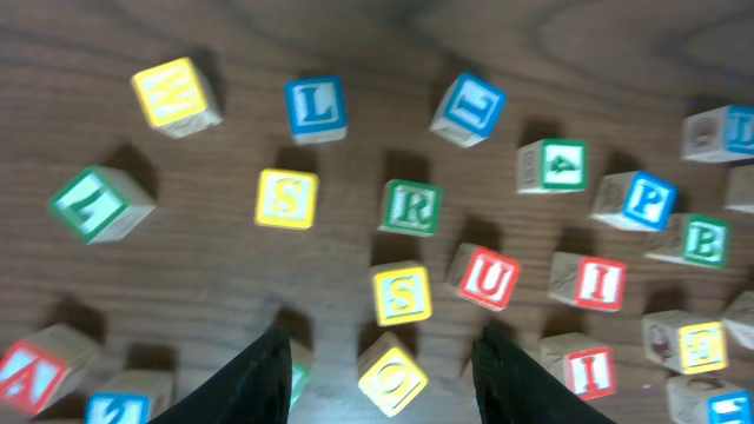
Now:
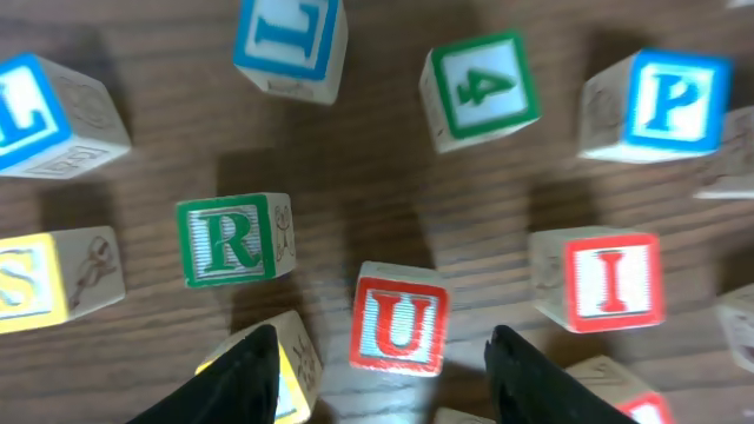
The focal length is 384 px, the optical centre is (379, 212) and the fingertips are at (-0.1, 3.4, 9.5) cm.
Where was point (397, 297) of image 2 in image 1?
[493, 262]
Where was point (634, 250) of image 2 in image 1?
[614, 269]
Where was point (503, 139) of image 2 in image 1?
[555, 194]
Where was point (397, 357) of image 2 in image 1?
[485, 295]
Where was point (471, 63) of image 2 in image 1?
[560, 152]
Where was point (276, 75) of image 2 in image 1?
[460, 126]
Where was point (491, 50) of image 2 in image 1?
[571, 148]
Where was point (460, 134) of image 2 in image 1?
[543, 186]
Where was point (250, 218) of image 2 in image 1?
[427, 198]
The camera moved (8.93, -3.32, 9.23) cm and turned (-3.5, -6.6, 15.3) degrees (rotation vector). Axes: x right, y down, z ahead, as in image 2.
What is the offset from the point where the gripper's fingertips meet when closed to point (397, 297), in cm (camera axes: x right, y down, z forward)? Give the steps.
In image 1: (493, 262)
Lens distortion: small
Corrected for the turn = (493, 262) rotated by (3.5, 6.6, -15.3) degrees = (549, 201)
Parallax in x = 549 - 397 = 152 px
Pixels from centre = 549 - 379 = 170 px
Depth = (focal length * move right - pixels from centre * move ahead) / parallax = (384 * 8.93 - 170 * 9.23) / 152 = (3429.12 - 1569.1) / 152 = 1860.02 / 152 = 12.2 cm
Right of the camera = (x - centre x) * depth / focal length = (397 - 379) * 12.2 / 384 = 0.6 cm
Down from the camera = (y - centre y) * depth / focal length = (297 - 212) * 12.2 / 384 = 2.7 cm
Offset = (right, down, depth) - fingertips = (0.6, 2.7, 12.2) - (-0.1, 3.4, 9.5) = (0.7, -0.7, 2.7) cm
Between the fingers? no
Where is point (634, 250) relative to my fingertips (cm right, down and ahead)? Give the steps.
In image 1: (614, 269)
Lens distortion: small
Corrected for the turn = (614, 269) rotated by (3.5, 6.6, -15.3) degrees = (683, 174)
Parallax in y = 174 - 250 = -76 px
Pixels from centre = 174 - 212 = -38 px
Depth = (focal length * move down - pixels from centre * move ahead) / parallax = (384 * (-3.32) - (-38) * 9.23) / (-76) = (-1274.88 - (-350.74)) / (-76) = -924.14 / (-76) = 12.2 cm
Right of the camera = (x - centre x) * depth / focal length = (634 - 379) * 12.2 / 384 = 8.1 cm
Down from the camera = (y - centre y) * depth / focal length = (250 - 212) * 12.2 / 384 = 1.2 cm
Offset = (right, down, depth) - fingertips = (8.1, 1.2, 12.2) - (-0.1, 3.4, 9.5) = (8.2, -2.2, 2.7) cm
Between the fingers? no
